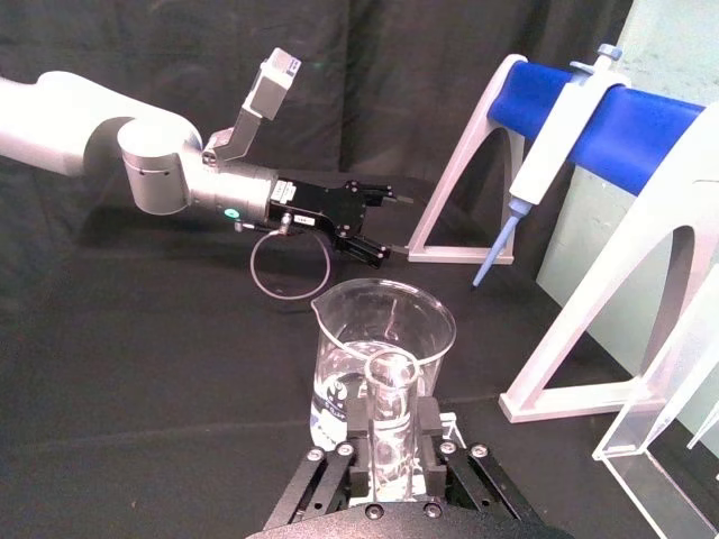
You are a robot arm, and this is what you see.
What's the distance to the test tube seen at <389, 432> from the camera position?
Options: 34 cm | 14 cm | 9 cm | 22 cm
14 cm

What's the distance to point <220, 449> from the camera position?
Options: 60 cm | 33 cm
33 cm

What's the distance to point <36, 186> from the camera position?
Options: 360 cm | 222 cm | 136 cm | 84 cm
84 cm

What's the distance to point <214, 162> from the camera position?
Options: 164 cm | 42 cm | 83 cm
42 cm

What's the distance to point <242, 37> from the camera position?
Options: 74 cm | 43 cm
74 cm

